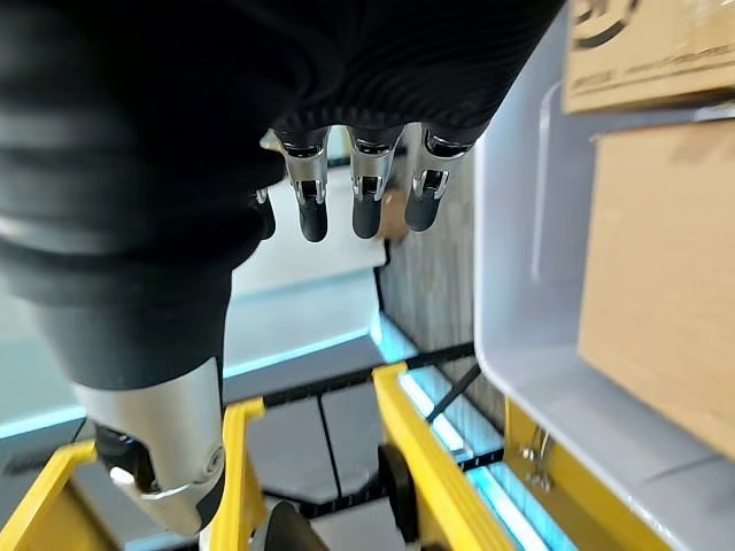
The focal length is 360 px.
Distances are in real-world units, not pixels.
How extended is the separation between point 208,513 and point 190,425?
0.094ft

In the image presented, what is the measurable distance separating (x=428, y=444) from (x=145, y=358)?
2.142ft

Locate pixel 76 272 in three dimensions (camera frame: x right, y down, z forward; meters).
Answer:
(-0.038, -0.003, 0.051)

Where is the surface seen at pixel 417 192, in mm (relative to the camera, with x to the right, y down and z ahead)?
(31, -47, 168)

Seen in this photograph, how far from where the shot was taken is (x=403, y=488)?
679mm

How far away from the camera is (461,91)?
0.256 ft

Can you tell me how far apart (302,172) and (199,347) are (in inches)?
4.18

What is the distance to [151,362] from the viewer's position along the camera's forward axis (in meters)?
0.062

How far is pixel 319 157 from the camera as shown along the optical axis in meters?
0.148

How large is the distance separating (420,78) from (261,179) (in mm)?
39

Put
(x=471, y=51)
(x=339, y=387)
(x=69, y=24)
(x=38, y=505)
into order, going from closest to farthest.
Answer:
(x=69, y=24)
(x=471, y=51)
(x=38, y=505)
(x=339, y=387)

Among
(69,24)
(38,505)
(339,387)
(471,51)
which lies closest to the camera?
(69,24)

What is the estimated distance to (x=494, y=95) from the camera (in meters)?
0.083

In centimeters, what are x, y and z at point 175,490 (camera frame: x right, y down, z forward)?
(-3.7, 4.2, 7.7)

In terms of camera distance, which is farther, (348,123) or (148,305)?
(348,123)

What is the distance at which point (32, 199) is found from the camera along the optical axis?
46 mm

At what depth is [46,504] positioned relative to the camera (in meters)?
0.609

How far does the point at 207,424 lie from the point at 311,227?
0.134 meters

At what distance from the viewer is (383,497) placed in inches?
33.79

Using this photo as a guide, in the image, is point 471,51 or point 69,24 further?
point 471,51

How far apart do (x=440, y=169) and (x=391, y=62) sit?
0.271 feet

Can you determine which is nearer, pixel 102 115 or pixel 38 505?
pixel 102 115

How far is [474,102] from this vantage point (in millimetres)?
82
